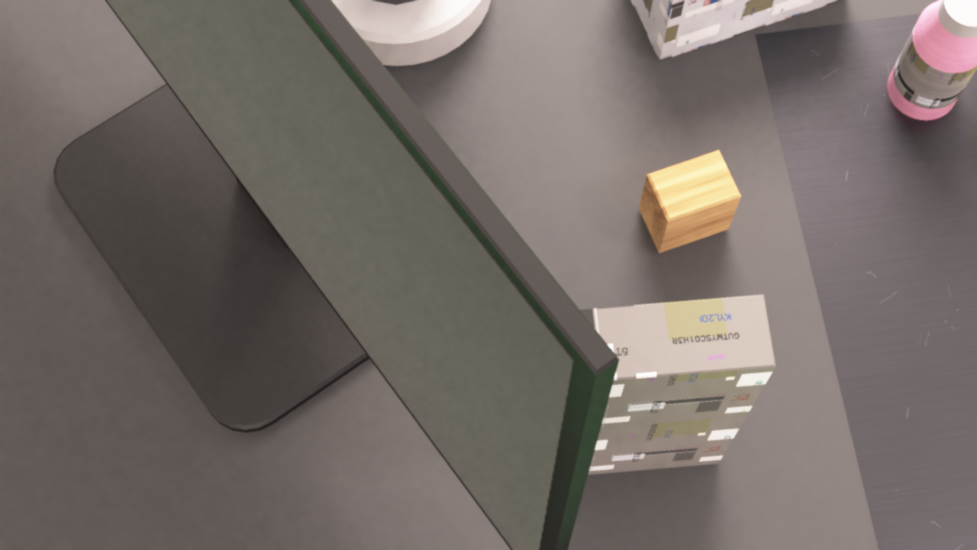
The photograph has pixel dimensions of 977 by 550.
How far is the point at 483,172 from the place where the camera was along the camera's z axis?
3.004 feet

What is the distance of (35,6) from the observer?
957mm

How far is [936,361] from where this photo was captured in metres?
0.872

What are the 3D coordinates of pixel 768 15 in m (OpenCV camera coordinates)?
(0.176, -0.163, 0.942)

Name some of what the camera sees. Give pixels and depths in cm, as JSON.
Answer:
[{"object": "box", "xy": [680, 380], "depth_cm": 69.0}]

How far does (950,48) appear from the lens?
33.80 inches

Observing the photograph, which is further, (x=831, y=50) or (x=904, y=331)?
(x=831, y=50)

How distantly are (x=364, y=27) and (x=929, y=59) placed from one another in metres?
0.336

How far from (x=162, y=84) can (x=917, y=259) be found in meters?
0.476

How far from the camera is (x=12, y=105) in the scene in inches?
36.66

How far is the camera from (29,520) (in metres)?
0.836

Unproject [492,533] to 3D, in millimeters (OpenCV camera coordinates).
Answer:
(2, 144, 834)

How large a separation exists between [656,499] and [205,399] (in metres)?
0.261

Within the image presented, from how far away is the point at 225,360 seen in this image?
860 mm

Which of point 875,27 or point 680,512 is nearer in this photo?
point 680,512

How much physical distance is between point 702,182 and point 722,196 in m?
0.014

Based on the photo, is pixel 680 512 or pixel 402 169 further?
pixel 680 512

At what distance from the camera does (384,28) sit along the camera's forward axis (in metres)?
0.912
